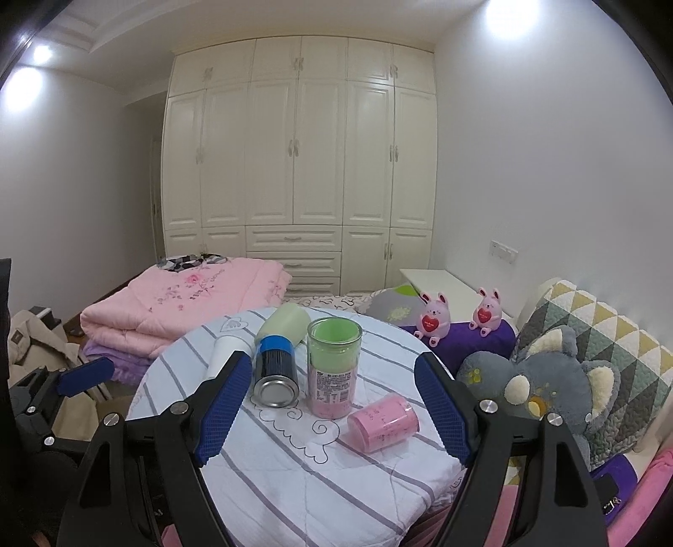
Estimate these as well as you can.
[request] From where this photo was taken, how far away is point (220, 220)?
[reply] 193.4cm.
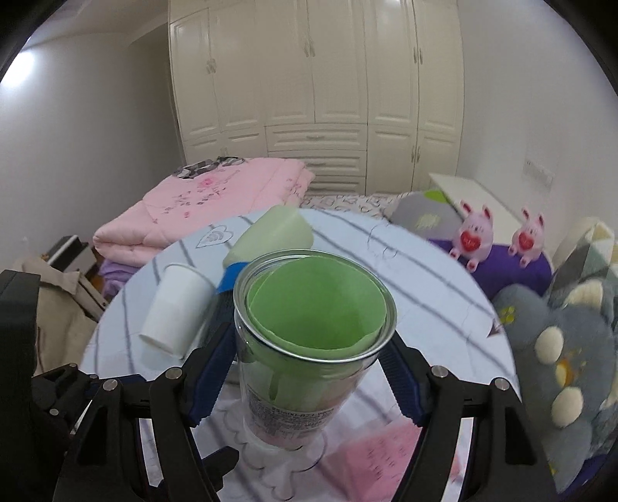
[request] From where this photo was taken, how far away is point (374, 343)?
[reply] 8.5cm.
